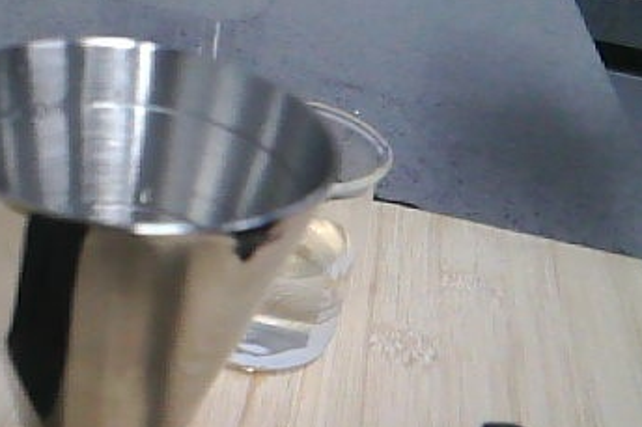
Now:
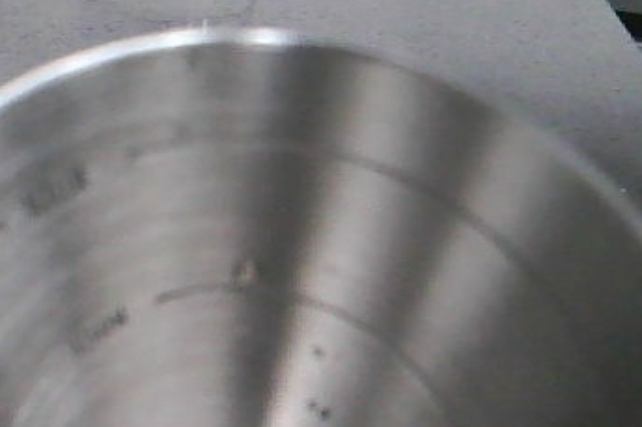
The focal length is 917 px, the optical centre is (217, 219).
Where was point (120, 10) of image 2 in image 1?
[121, 6]
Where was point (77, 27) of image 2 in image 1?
[78, 19]
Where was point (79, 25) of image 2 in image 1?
[80, 17]
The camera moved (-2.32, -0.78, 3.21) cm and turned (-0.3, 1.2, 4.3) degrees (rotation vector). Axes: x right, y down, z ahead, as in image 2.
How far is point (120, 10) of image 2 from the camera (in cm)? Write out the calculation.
Same point in image 1: (121, 6)
Lens distortion: small
Corrected for the turn = (121, 6) rotated by (0.3, -1.2, -4.3) degrees = (85, 9)
Parallax in x = 85 − 120 = -35 px
Pixels from centre = 85 − 217 = -132 px
Depth = (focal length × move right − pixels from centre × move ahead) ÷ parallax = (917 × (-2.32) − (-132) × 3.21) ÷ (-35) = (-2127.44 − (-423.72)) ÷ (-35) = -1703.72 ÷ (-35) = 48.7 cm
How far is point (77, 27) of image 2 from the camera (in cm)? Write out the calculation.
Same point in image 1: (78, 19)
Lens distortion: small
Corrected for the turn = (78, 19) rotated by (0.3, -1.2, -4.3) degrees = (43, 25)
Parallax in x = 43 − 77 = -34 px
Pixels from centre = 43 − 217 = -174 px
Depth = (focal length × move right − pixels from centre × move ahead) ÷ parallax = (917 × (-2.32) − (-174) × 3.21) ÷ (-34) = (-2127.44 − (-558.54)) ÷ (-34) = -1568.9 ÷ (-34) = 46.1 cm
